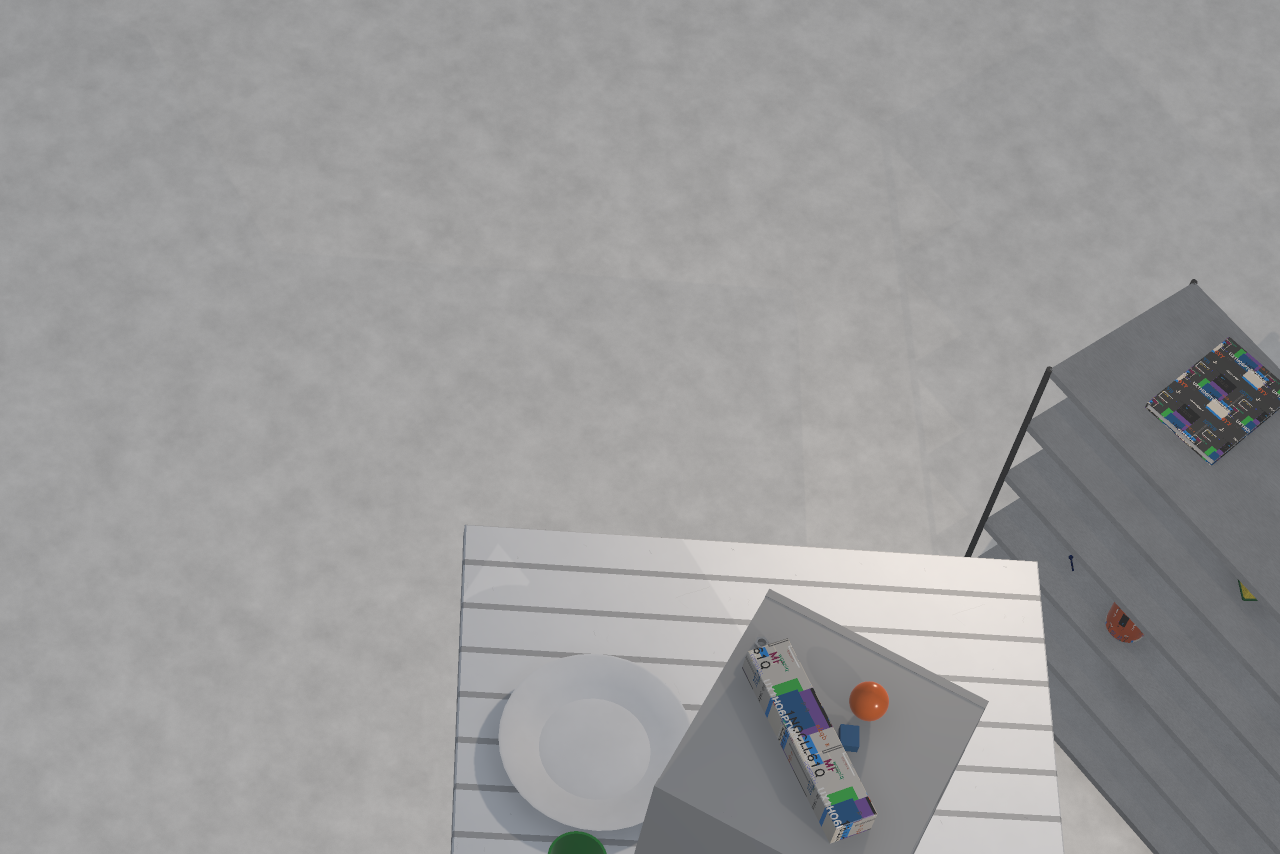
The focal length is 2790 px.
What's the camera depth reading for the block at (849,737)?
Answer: 2.76 m
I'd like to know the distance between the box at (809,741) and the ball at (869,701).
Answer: 0.08 m
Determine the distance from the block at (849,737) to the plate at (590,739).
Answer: 0.54 m
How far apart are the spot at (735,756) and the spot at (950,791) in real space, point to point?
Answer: 0.59 m
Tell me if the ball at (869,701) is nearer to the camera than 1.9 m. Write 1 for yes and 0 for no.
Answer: 0
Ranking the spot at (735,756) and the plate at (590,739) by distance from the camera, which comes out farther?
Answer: the plate at (590,739)
